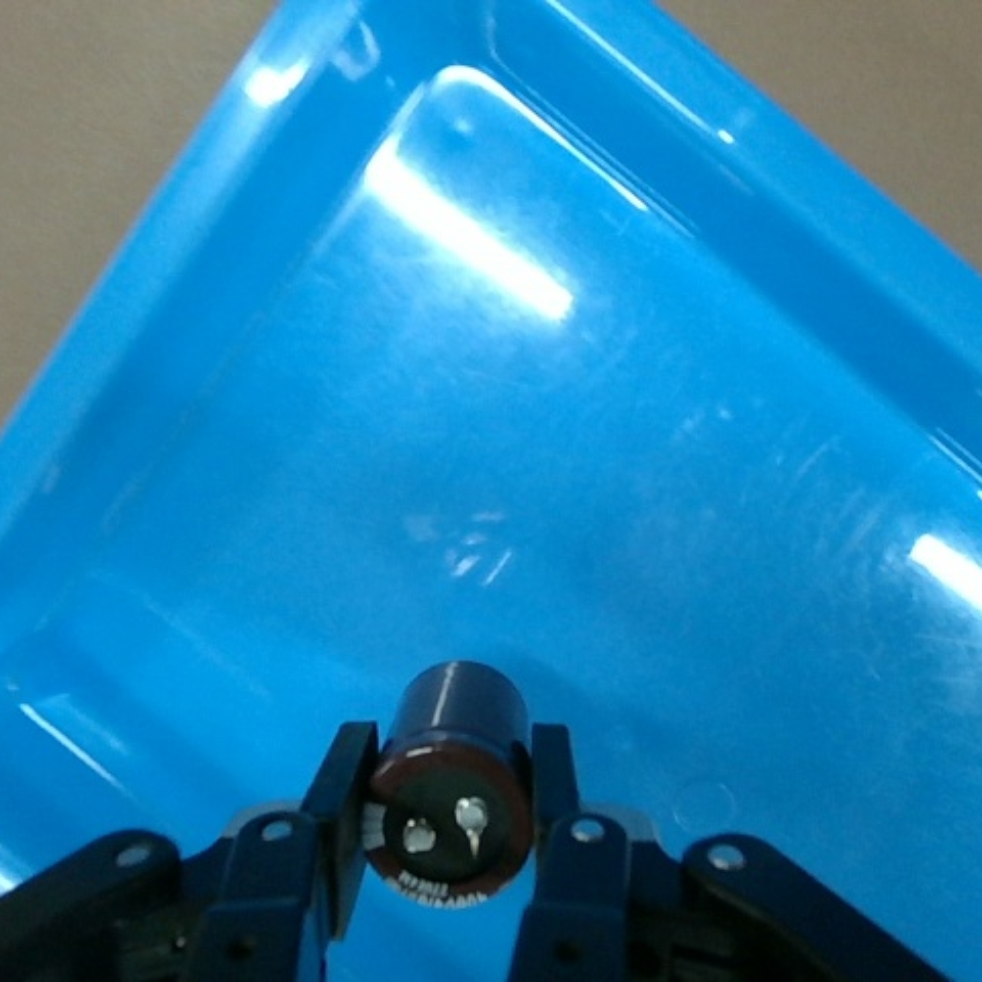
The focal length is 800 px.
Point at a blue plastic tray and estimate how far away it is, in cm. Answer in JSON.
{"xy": [700, 492], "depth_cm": 20.0}
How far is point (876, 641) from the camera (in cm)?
20.2
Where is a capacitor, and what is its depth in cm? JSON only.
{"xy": [451, 768], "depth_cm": 13.0}
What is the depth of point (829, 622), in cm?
20.2
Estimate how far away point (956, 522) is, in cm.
19.5
